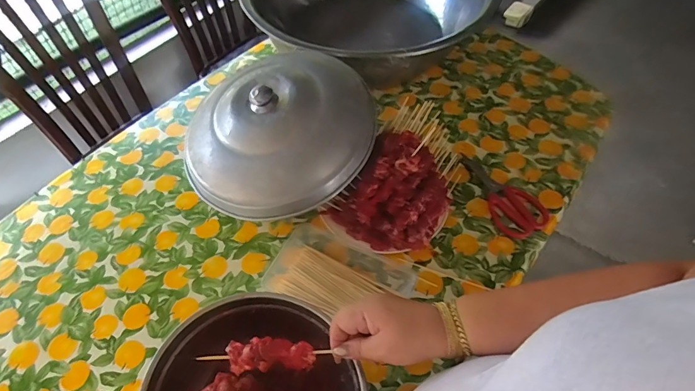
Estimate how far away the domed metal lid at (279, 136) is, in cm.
69.8
